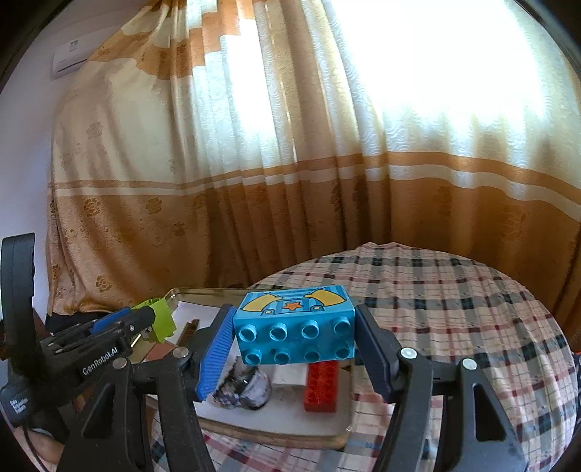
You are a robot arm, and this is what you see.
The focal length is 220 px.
The depth of the point at (308, 373) is 0.205 m.
Measured from the camera, the blue brick seen at (295, 336) is 0.105 m away.
The depth of the full red brick seen at (322, 386) is 0.188 m.
From where the picture was taken, the point at (248, 272) is about 1.249 m away.
The distance between the lens and the point at (166, 184) is 0.944 m.
Along the camera's viewing axis, the point at (348, 266) is 0.406 m out.
The direct distance between the full red brick seen at (322, 386) and the blue brick seen at (295, 336) works out to 0.125 m.
